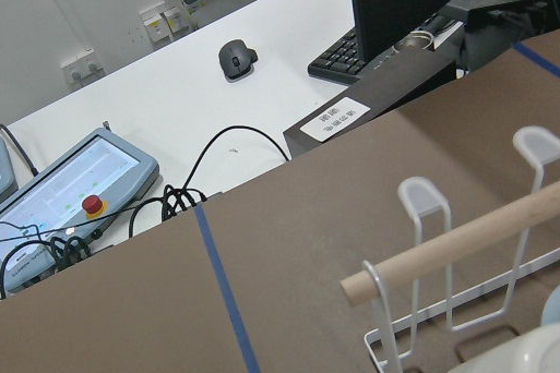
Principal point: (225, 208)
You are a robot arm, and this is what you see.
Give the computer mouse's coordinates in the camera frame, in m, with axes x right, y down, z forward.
[0.023, -0.281, 0.941]
